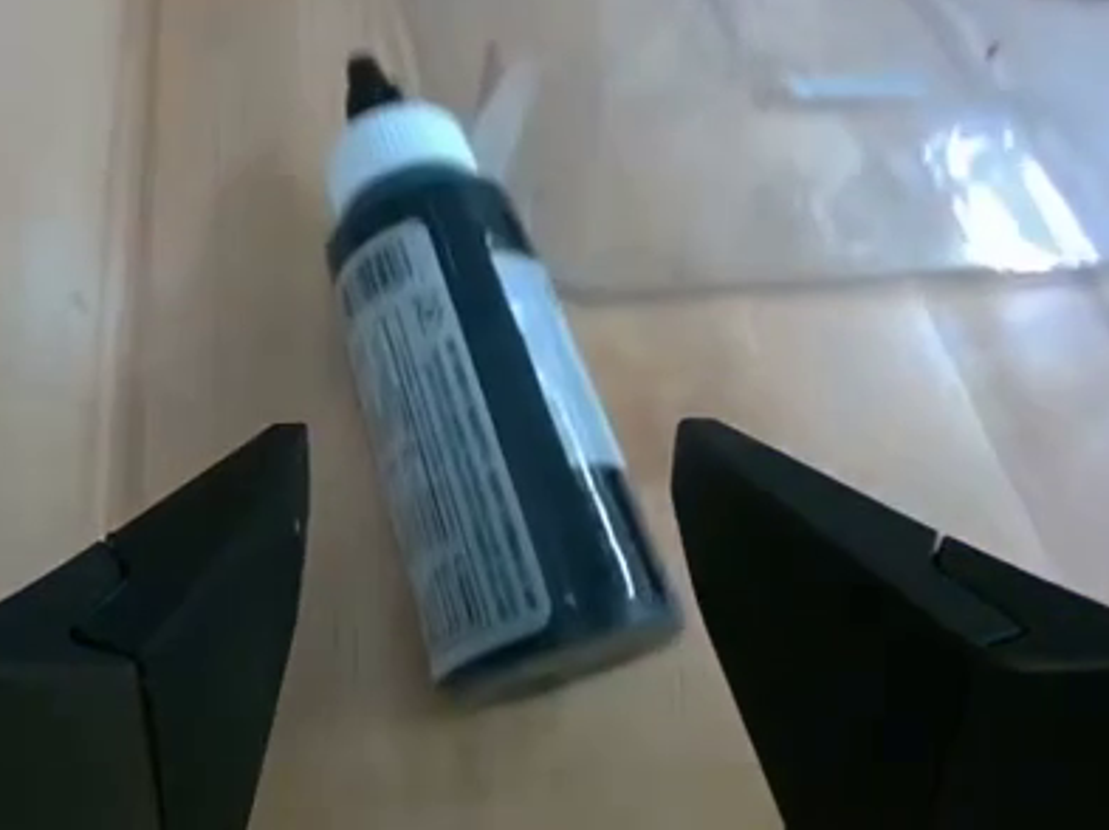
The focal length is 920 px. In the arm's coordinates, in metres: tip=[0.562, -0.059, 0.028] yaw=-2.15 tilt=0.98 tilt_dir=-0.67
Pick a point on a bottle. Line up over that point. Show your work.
Bottle: at (461, 450)
Spot straight below the gripper: (503, 502)
Offset right in the image ≈ -0.005 m
Offset up in the image ≈ 0.009 m
Image right, in the arm's axes = (cos(yaw), sin(yaw)) = (cos(-2.15), sin(-2.15)) = (-0.547, -0.837)
Image up, in the arm's axes = (-sin(yaw), cos(yaw)) = (0.837, -0.547)
Move = offset right × image right + offset up × image up = -0.005 × (-0.547, -0.837) + 0.009 × (0.837, -0.547) = (0.010, -0.001) m
New position = tip + move = (0.562, -0.059) + (0.010, -0.001) = (0.572, -0.060) m
Distance to move = √(0.010² + (-0.001)²) = 0.010 m
Lined up before the move (within 0.02 m)? 0.010 < 0.02, so yes
